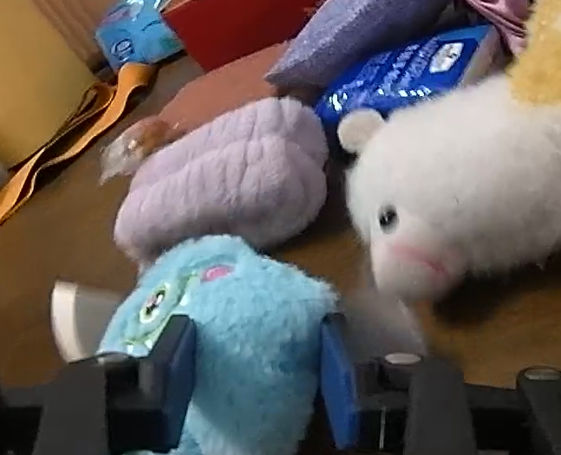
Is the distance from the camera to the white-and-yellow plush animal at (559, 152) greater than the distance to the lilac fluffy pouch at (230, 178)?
no

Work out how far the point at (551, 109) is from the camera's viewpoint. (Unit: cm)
Roughly 14.7 centimetres from the viewpoint.

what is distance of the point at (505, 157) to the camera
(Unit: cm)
Close to 15.4 centimetres.

